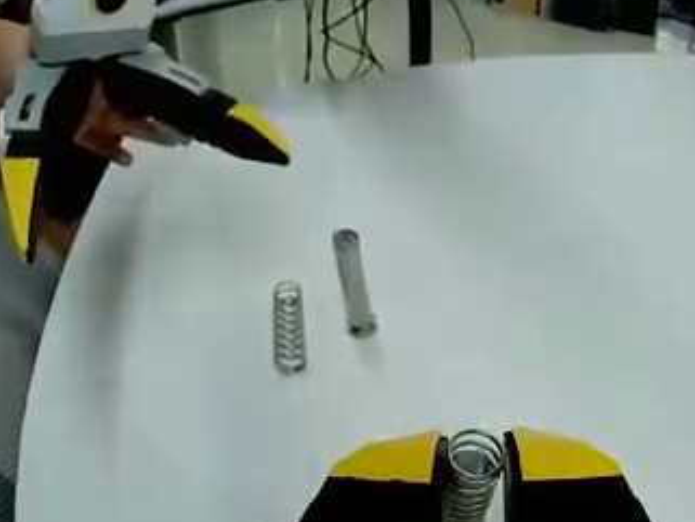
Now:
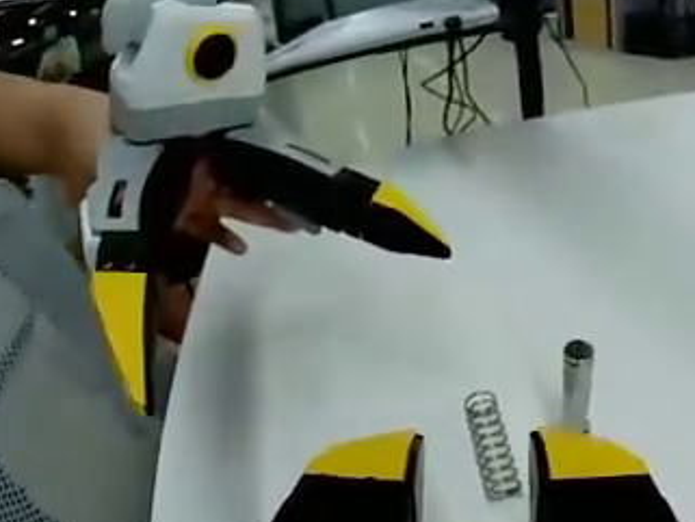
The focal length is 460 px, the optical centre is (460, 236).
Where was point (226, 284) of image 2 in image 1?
[116, 197]
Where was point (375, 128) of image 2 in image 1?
[291, 73]
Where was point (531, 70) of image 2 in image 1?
[422, 21]
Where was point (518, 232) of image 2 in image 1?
[373, 163]
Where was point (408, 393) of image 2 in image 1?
[253, 295]
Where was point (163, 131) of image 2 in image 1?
[68, 54]
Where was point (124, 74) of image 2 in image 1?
[42, 8]
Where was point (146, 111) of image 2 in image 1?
[55, 38]
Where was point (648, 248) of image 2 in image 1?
[488, 182]
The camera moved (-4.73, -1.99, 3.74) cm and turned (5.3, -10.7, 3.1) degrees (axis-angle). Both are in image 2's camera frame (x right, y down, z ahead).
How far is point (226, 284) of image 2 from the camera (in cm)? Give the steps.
In image 1: (116, 197)
Lens distortion: too large to triangulate
Depth ≈ 33.0 cm
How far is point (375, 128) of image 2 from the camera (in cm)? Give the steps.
In image 1: (291, 73)
Lens distortion: too large to triangulate
Depth ≈ 301.0 cm
